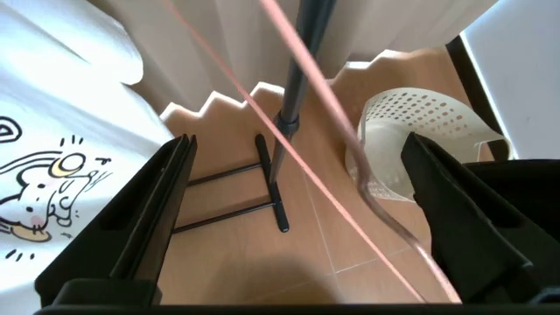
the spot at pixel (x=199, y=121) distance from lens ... 1.285 m
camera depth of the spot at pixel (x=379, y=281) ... 1.120 m
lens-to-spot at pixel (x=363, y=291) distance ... 1.103 m
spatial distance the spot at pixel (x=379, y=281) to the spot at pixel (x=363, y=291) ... 0.078 m
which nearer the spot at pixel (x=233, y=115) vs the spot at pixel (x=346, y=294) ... The spot at pixel (x=346, y=294)
